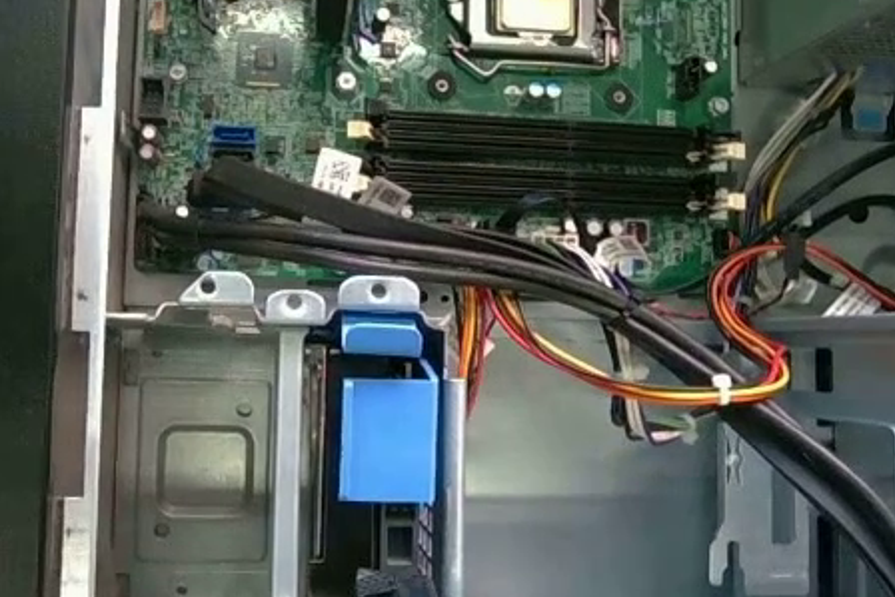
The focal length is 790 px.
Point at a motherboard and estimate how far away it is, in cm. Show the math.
Pixel: (452, 14)
Opposite edges: (140, 46), (730, 46)
Size in the image = 730 - 140 = 590 px
Actual size ≈ 24.5 cm
Depth = focal length × actual size / size in the image = 790 × 24.5 / 590 = 32.8 cm
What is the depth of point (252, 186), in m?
0.244
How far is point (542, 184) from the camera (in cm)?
31.5
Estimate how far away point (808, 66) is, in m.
0.319
